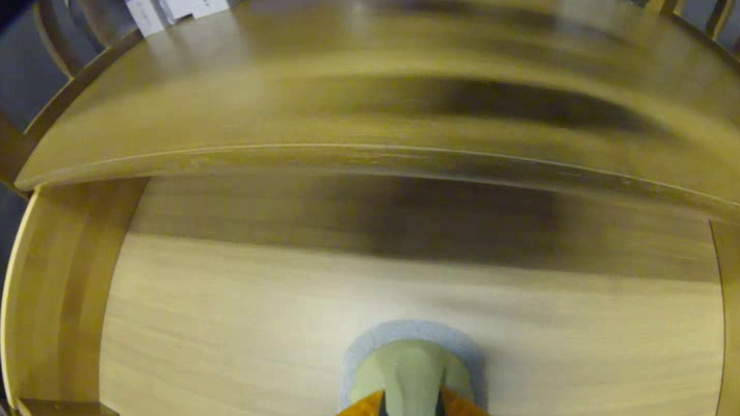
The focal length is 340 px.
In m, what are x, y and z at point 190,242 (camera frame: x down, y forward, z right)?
(0.026, 0.243, -0.147)

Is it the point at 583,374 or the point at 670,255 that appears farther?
the point at 670,255

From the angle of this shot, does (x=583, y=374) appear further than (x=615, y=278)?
No

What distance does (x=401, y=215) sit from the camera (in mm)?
230

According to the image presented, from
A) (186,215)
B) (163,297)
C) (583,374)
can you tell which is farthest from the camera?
(186,215)

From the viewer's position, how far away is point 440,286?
198 mm

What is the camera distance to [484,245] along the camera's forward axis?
21.0cm

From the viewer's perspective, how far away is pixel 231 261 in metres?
0.228

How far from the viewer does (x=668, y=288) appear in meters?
0.168

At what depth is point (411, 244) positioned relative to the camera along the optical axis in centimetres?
21.7

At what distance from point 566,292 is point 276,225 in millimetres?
209

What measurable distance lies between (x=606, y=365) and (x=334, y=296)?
0.186 m

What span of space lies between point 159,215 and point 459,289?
0.882 feet

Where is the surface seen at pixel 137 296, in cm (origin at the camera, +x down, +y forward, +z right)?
(7.2, 22.2, -20.1)

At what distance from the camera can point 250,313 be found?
7.98 inches

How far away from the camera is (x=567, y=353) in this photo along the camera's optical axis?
0.159m

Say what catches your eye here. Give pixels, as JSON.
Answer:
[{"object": "wooden drawer", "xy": [58, 299]}, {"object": "pale green handle", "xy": [412, 382]}]

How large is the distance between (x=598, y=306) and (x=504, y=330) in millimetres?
71
